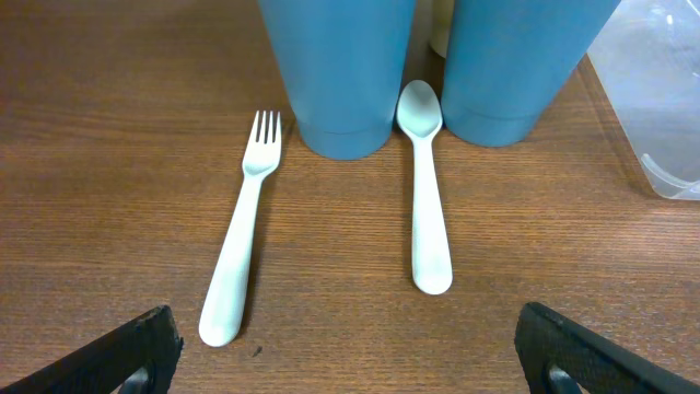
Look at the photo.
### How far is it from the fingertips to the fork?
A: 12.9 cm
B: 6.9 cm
A

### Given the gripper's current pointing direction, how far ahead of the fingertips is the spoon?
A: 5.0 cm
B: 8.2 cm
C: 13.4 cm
C

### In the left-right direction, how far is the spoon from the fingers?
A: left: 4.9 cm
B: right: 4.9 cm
B

